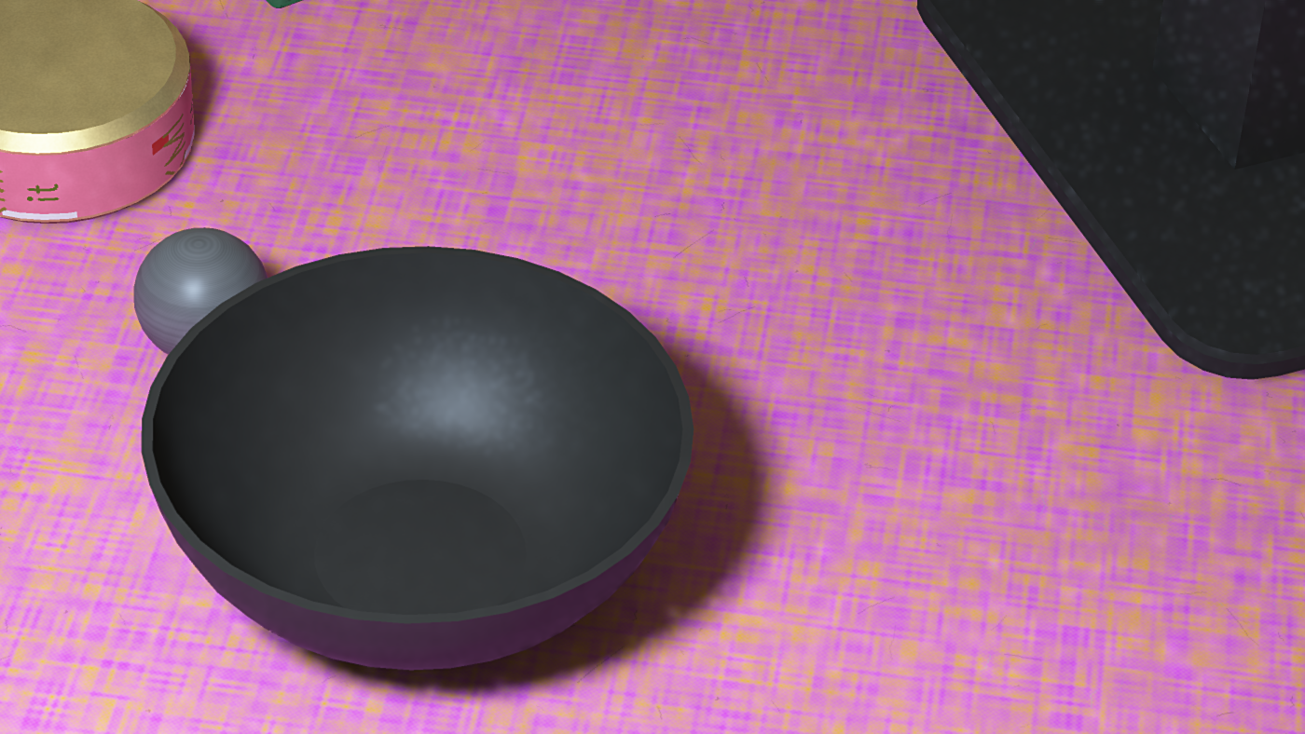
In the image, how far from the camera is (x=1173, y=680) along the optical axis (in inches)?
38.23

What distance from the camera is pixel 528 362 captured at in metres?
1.02

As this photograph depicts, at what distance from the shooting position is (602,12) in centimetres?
118.8

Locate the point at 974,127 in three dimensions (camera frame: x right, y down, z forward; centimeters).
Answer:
(10.3, -7.7, 114.9)

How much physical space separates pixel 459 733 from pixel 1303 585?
9.51 inches

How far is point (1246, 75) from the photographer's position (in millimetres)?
1099

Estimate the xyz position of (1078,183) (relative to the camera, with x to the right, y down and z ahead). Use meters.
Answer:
(0.132, -0.057, 1.113)

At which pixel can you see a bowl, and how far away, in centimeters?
(417, 453), 101.9 centimeters

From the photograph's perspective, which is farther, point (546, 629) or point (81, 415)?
point (81, 415)

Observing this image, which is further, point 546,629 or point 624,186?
point 624,186

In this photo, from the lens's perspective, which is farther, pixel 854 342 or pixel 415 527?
pixel 854 342

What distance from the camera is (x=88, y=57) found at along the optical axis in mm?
1103

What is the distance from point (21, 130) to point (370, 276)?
0.440 feet

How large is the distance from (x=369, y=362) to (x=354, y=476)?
1.31 inches

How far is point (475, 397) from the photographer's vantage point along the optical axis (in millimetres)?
1022

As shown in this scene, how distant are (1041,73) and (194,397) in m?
0.32

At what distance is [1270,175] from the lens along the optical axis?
1119mm

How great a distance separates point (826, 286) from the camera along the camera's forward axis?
1088mm
